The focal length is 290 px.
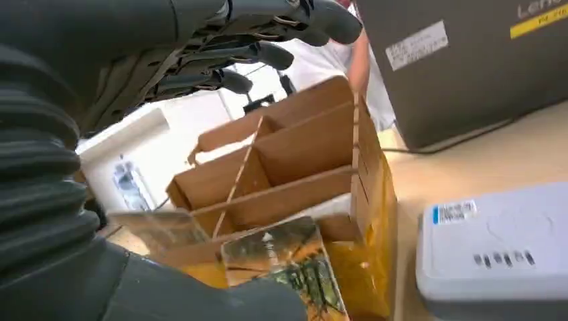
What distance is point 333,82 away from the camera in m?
0.28

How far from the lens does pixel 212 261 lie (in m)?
0.19

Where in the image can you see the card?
(284, 268)
